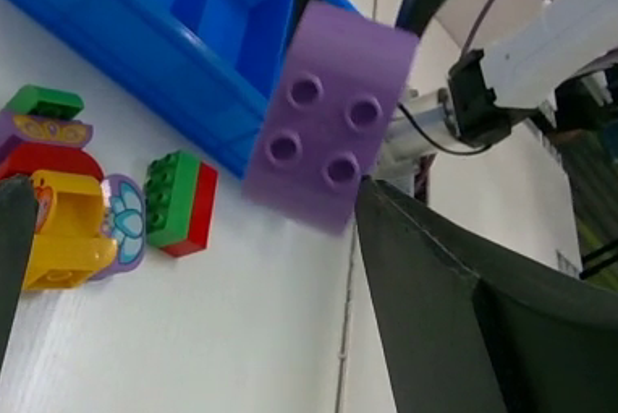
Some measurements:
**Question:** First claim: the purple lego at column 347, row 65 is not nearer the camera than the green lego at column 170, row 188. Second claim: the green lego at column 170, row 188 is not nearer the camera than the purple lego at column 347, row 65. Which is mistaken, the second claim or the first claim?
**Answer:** the first claim

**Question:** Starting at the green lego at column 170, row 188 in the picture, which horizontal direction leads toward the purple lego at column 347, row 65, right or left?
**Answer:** right

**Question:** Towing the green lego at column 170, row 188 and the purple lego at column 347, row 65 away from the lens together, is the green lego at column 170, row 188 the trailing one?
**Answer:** no

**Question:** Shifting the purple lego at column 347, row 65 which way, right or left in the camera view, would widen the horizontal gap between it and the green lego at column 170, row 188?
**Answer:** right

